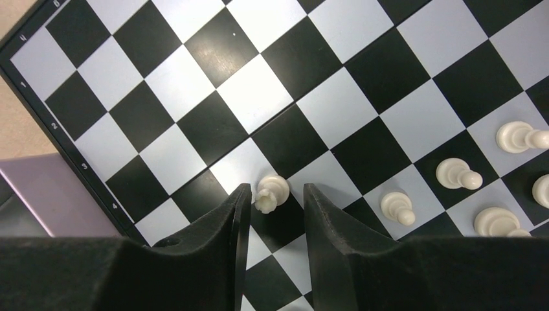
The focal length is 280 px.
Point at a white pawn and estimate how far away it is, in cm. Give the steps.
Location: (517, 137)
Opposite edges: (522, 122), (522, 151)
Apparent span = 151 - 122 = 29 px
Physical span: about 1.4 cm
Distance from the camera = focal length * physical span / apparent span = 280 * 1.4 / 29 = 13.5 cm
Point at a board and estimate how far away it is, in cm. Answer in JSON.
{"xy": [191, 96], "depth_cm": 16.1}
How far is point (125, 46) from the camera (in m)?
0.162
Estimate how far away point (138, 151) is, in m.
0.170
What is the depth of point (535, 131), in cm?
12.3
